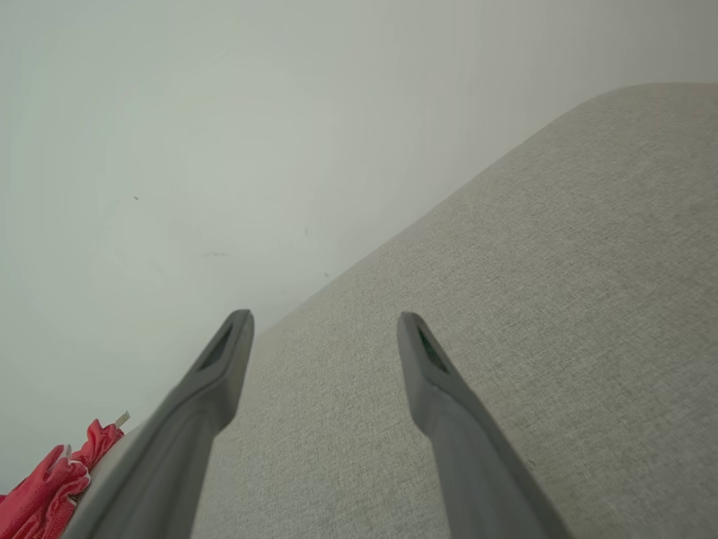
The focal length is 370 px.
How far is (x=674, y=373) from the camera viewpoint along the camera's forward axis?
16.8 centimetres

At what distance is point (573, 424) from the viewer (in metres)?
0.18

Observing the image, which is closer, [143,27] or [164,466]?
[164,466]

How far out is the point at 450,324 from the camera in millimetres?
262

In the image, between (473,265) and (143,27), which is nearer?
(473,265)

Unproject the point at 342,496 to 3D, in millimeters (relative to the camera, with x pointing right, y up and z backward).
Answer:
(-10, -133, -214)

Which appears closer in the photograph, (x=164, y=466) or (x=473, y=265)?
(x=164, y=466)

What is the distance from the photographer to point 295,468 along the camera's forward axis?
0.815ft

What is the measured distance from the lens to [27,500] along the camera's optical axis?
1.299 feet

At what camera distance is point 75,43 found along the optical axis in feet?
1.60

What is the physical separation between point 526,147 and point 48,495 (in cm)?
69.5

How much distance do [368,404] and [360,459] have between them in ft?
0.12

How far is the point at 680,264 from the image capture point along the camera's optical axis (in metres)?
0.20

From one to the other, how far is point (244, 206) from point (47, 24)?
37.8cm

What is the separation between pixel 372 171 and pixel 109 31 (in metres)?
0.45

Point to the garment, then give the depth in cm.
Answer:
(43, 495), 40.5 cm

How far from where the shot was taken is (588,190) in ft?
0.94

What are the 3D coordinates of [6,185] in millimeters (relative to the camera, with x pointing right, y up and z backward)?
(-598, 143, -561)
